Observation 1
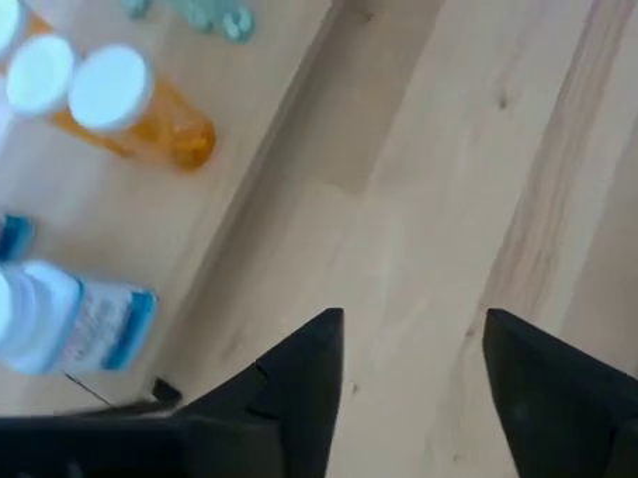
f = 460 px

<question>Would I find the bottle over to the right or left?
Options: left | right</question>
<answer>left</answer>
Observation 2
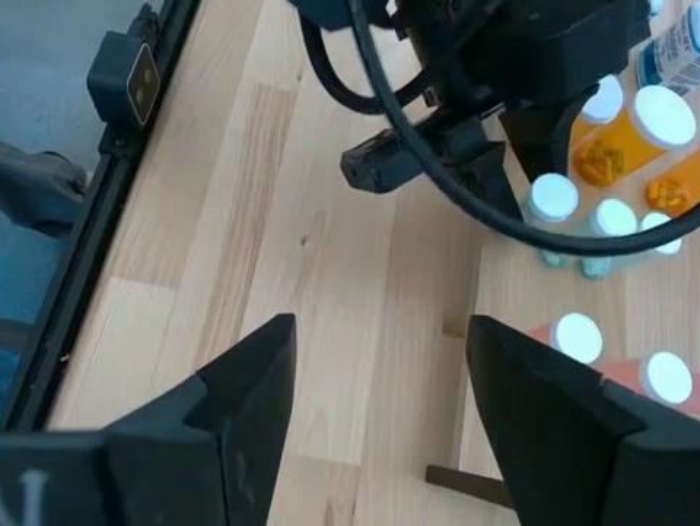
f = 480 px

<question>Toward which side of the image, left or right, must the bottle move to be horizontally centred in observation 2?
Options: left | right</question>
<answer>left</answer>
